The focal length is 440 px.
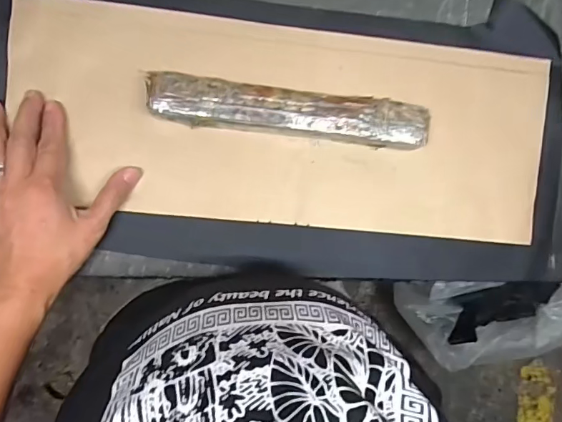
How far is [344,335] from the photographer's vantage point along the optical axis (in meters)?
0.285

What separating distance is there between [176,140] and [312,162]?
0.450ft

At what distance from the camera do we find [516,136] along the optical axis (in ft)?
1.517

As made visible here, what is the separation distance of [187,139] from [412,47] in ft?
0.803

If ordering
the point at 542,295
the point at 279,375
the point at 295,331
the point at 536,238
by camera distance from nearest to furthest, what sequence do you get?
1. the point at 279,375
2. the point at 295,331
3. the point at 536,238
4. the point at 542,295

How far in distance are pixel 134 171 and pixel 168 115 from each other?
63 mm

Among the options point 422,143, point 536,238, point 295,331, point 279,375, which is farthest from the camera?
point 536,238

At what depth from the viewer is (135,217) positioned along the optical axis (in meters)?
0.422

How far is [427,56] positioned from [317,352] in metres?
0.331

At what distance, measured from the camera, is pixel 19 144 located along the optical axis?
37.3 centimetres

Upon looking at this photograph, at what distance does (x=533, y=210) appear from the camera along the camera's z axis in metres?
0.470

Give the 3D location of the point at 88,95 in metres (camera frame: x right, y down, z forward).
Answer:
(-0.181, -0.109, 0.415)

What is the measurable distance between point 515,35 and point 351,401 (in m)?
0.423

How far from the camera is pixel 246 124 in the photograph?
1.333ft

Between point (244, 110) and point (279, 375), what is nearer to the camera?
point (279, 375)

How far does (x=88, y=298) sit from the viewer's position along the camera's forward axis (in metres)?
1.269

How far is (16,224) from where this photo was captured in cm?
36.5

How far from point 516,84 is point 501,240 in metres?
0.161

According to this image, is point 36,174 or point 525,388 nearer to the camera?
point 36,174

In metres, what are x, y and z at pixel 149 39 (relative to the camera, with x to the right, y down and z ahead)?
(-0.128, -0.166, 0.427)

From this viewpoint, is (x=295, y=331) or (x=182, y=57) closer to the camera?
(x=295, y=331)

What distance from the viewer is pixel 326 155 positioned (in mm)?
439

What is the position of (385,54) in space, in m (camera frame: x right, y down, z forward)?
(0.105, -0.159, 0.447)
